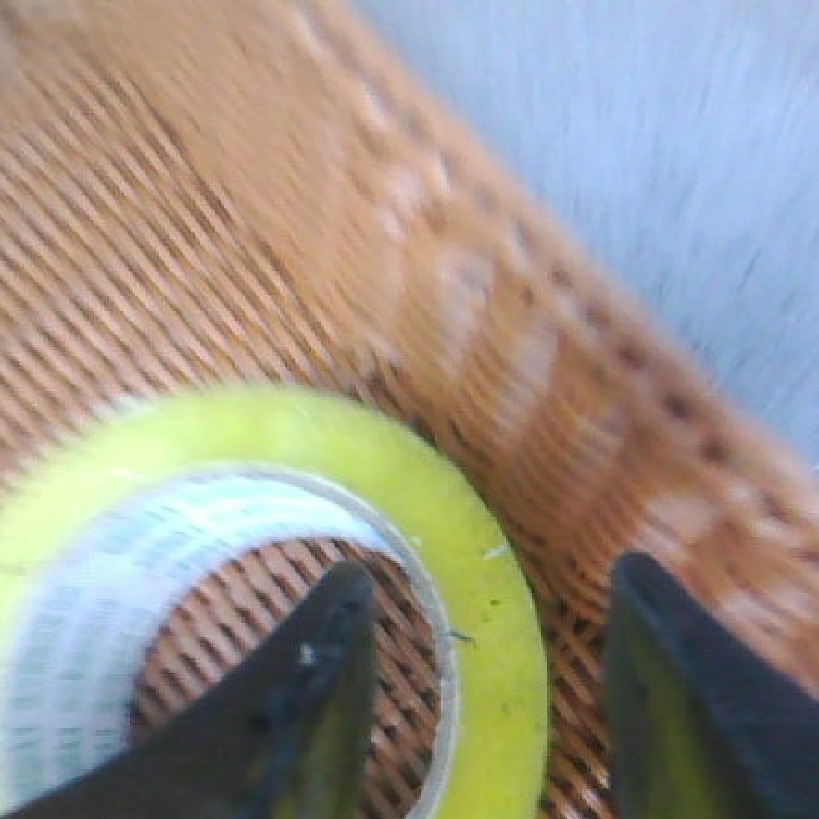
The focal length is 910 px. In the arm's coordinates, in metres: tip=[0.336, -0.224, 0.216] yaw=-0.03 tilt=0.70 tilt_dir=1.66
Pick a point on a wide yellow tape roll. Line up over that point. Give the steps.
Wide yellow tape roll: pixel (39, 625)
Spot straight below the gripper: (492, 680)
Offset right in the picture ~ -0.080 m
Offset up in the picture ~ 0.009 m
Picture right, in the arm's axes = (cos(yaw), sin(yaw)) = (cos(-0.03), sin(-0.03)) = (1.000, -0.030)
Picture up, in the arm's axes = (-sin(yaw), cos(yaw)) = (0.030, 1.000)
Move = offset right * picture right + offset up * picture up = -0.080 * (1.000, -0.030) + 0.009 * (0.030, 1.000) = (-0.080, 0.011) m
Target = tip + move = (0.336, -0.224) + (-0.080, 0.011) = (0.256, -0.213) m
Distance to move = sqrt((-0.080)**2 + 0.011**2) = 0.081 m
Lined up before the move (within 0.02 m)? 0.081 >= 0.02, so no
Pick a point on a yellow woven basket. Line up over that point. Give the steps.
Yellow woven basket: pixel (154, 195)
Spot straight below the gripper: (492, 680)
Offset right in the picture ~ -0.093 m
Offset up in the picture ~ 0.120 m
Picture right, in the arm's axes = (cos(yaw), sin(yaw)) = (cos(-0.03), sin(-0.03)) = (1.000, -0.030)
Picture up, in the arm's axes = (-sin(yaw), cos(yaw)) = (0.030, 1.000)
Move = offset right * picture right + offset up * picture up = -0.093 * (1.000, -0.030) + 0.120 * (0.030, 1.000) = (-0.089, 0.123) m
Target = tip + move = (0.336, -0.224) + (-0.089, 0.123) = (0.247, -0.101) m
Distance to move = sqrt((-0.089)**2 + 0.123**2) = 0.152 m
Lined up before the move (within 0.02 m)? 0.152 >= 0.02, so no
